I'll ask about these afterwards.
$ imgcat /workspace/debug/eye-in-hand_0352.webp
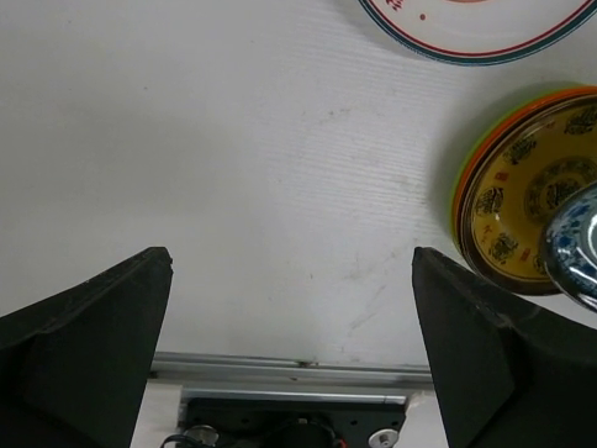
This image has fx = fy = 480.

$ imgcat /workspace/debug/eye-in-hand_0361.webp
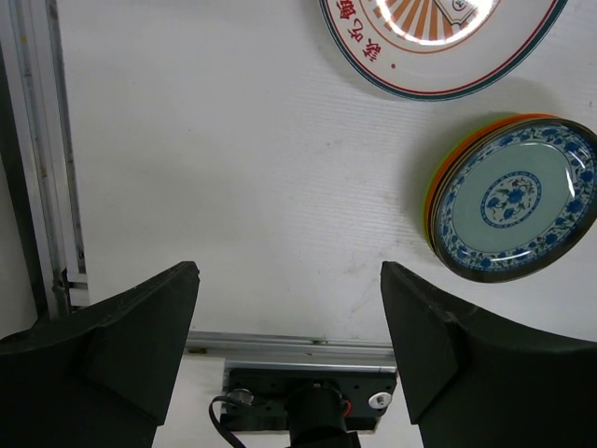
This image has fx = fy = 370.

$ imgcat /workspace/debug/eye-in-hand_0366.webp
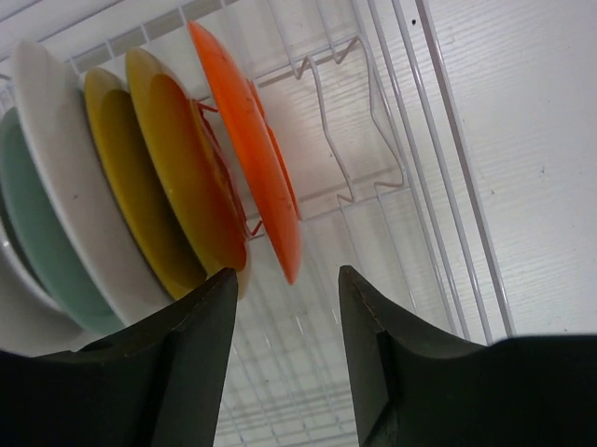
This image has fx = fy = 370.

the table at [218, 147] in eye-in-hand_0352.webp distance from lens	299 millimetres.
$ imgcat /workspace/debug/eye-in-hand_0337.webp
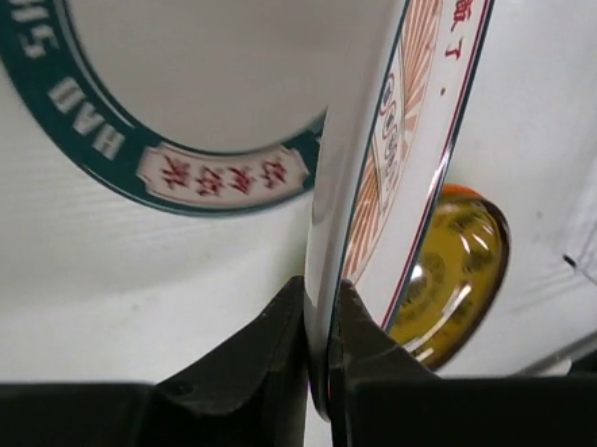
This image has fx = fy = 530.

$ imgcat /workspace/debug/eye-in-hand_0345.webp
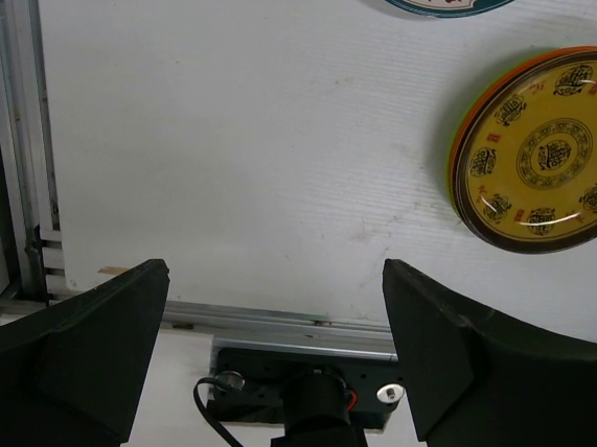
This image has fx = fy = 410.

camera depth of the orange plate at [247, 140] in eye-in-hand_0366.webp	151 millimetres.
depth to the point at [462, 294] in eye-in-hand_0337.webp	360 millimetres.
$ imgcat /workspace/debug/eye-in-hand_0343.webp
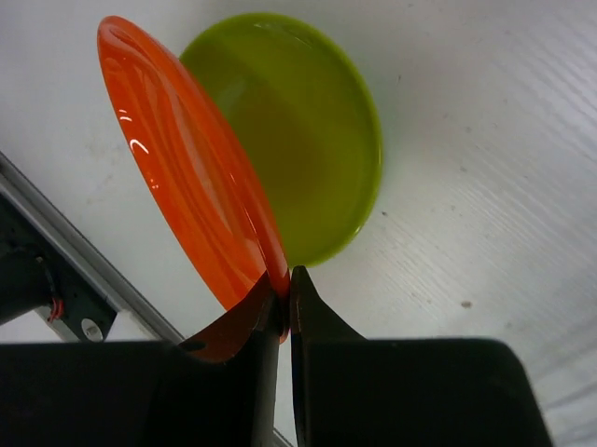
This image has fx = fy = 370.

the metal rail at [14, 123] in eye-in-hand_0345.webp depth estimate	316 millimetres.
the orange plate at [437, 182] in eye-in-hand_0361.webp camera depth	298 millimetres.
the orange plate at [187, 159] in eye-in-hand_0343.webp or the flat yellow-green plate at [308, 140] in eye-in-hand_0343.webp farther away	The flat yellow-green plate.
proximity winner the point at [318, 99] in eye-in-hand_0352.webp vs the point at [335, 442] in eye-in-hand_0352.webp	The point at [318, 99] in eye-in-hand_0352.webp.
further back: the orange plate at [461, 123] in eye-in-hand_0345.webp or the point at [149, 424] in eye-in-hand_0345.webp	The point at [149, 424] in eye-in-hand_0345.webp.
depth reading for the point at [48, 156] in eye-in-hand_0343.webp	331 millimetres.
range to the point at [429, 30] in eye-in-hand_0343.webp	176 millimetres.
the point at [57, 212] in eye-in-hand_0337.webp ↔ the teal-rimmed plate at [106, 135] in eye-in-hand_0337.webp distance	38 millimetres.
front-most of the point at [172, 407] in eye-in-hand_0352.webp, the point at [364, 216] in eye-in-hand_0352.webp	The point at [364, 216] in eye-in-hand_0352.webp.
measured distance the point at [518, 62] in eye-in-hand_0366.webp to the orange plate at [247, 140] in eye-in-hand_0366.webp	213 millimetres.
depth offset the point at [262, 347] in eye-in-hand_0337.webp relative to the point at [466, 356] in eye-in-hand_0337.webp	-383 millimetres.
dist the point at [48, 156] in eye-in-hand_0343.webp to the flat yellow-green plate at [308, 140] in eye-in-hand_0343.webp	261 millimetres.
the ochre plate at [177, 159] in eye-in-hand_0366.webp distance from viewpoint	156 millimetres.
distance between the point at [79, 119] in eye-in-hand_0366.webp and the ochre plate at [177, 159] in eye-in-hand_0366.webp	42 millimetres.
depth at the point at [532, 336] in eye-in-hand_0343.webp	202 millimetres.
